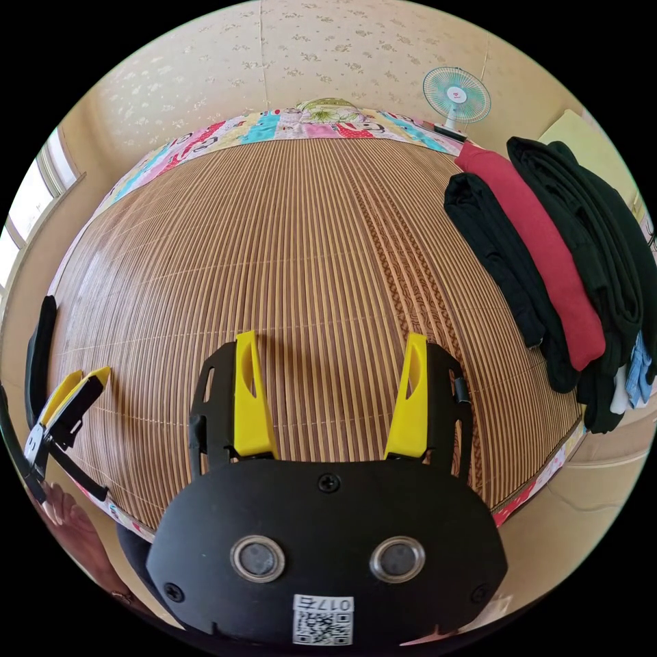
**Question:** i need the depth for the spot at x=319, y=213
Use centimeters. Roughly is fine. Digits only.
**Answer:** 22

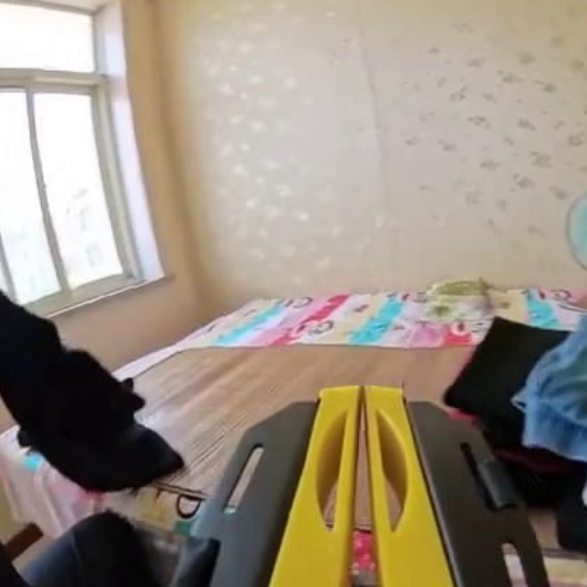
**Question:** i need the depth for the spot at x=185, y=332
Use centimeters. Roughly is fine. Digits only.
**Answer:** 242

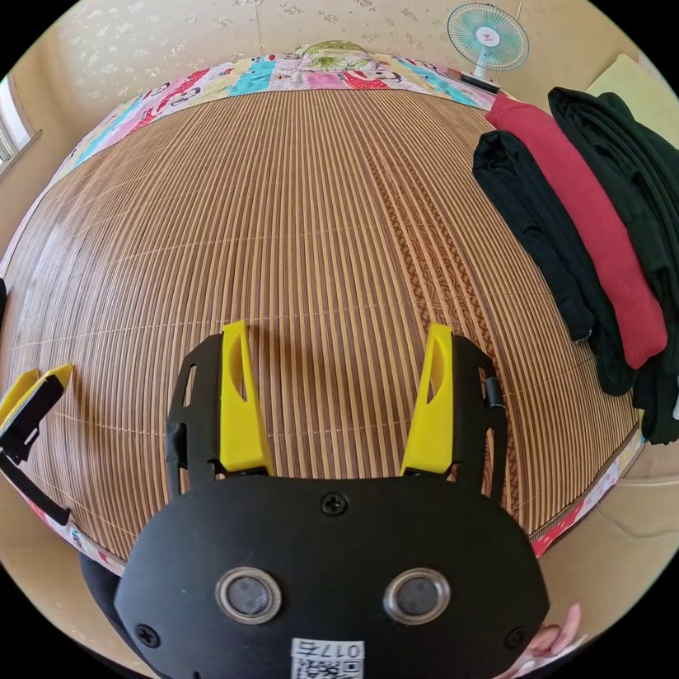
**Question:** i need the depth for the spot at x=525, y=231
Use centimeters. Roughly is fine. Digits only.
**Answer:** 19

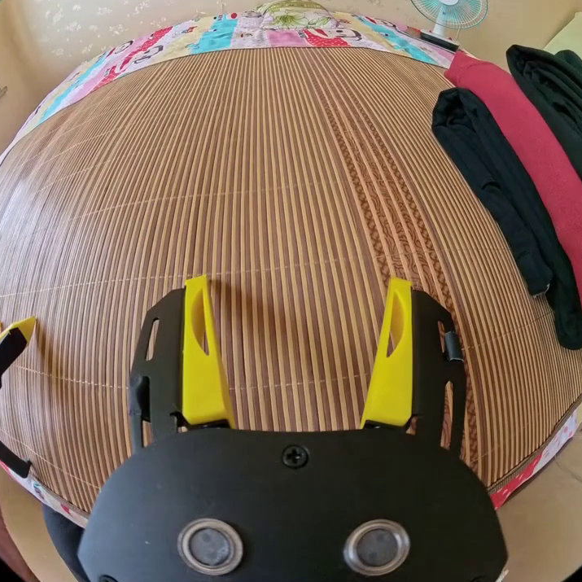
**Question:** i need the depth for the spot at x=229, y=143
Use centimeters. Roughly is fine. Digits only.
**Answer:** 21

